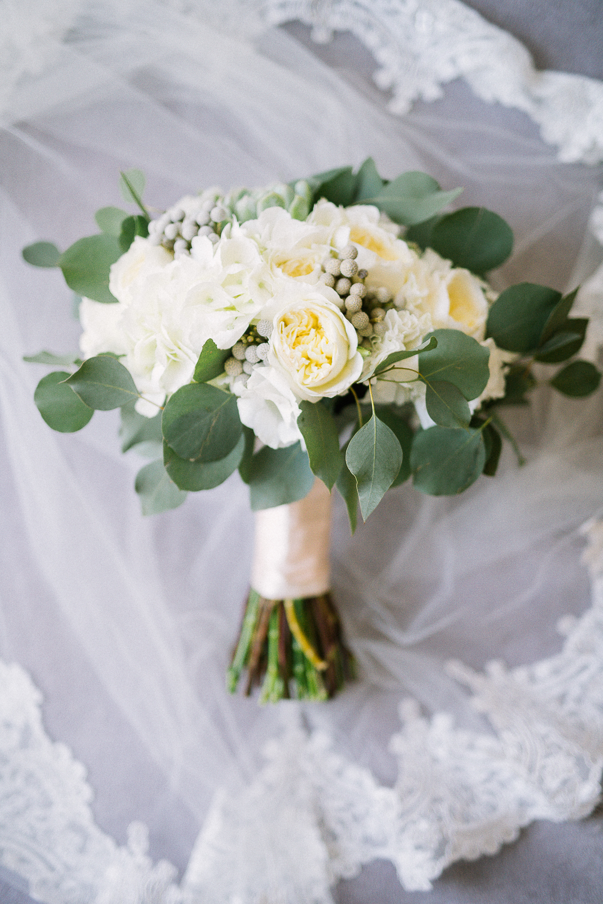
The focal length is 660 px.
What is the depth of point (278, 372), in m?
0.41
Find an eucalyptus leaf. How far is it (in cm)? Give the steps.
Location: (373, 462)
Endpoints: (366, 520), (376, 417)
Apparent size = √((376 − 366)² + (520 − 417)²) = 103 px
Real size ≈ 6.5 cm
Distance = focal length × real size ÷ apparent size = 660 × 6.5 ÷ 103 = 41.7 cm
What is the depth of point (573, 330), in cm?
56.6
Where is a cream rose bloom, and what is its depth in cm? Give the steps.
Location: (313, 343)
Endpoints: (297, 291), (330, 397)
Apparent size = √((330 − 297)² + (397 − 291)²) = 111 px
Real size ≈ 6.9 cm
Distance = focal length × real size ÷ apparent size = 660 × 6.9 ÷ 111 = 41.0 cm
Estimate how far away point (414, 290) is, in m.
0.45
